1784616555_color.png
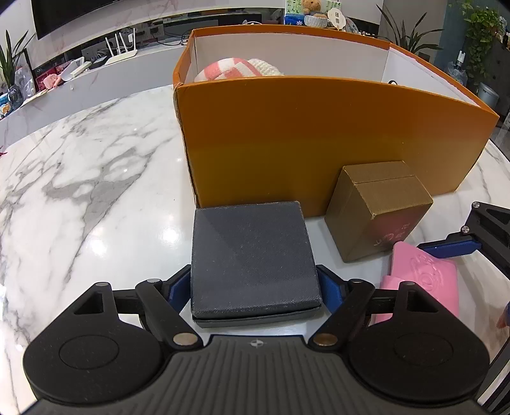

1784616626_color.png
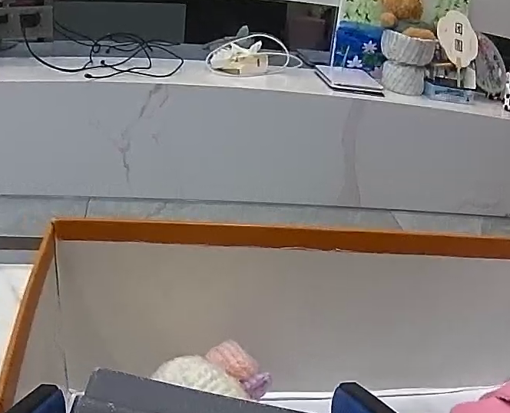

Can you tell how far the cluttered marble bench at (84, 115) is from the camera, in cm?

128.5

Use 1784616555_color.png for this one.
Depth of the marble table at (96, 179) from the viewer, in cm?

22.4

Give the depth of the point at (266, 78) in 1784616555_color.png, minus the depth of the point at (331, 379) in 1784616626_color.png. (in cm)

-22.5

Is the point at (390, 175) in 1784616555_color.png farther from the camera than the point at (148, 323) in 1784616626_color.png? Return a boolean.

False

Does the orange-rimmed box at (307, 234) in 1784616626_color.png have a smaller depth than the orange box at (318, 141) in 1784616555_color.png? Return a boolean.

False

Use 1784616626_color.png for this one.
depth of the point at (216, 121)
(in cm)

134.8

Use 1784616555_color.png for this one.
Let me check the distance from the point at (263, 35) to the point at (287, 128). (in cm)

21.3

